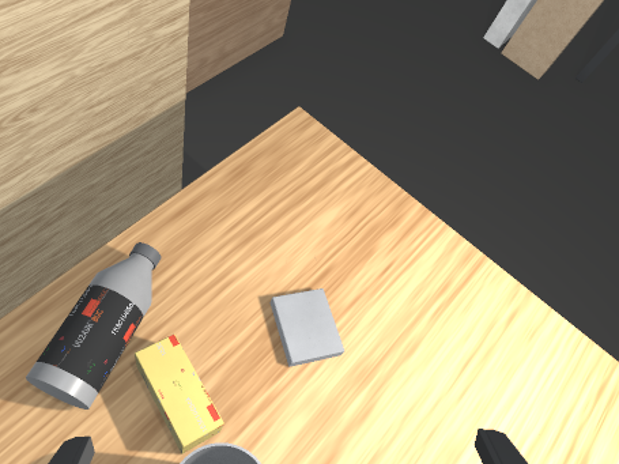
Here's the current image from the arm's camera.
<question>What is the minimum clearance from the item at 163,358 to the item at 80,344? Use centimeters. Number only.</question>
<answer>1.3</answer>
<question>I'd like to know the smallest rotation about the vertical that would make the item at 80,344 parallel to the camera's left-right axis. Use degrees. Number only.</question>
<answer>70</answer>
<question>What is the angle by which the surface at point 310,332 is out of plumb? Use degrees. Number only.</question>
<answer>90</answer>
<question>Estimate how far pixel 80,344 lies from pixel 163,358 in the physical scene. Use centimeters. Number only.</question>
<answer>7.4</answer>
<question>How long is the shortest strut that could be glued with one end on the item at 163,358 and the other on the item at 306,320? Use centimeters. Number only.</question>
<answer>9.7</answer>
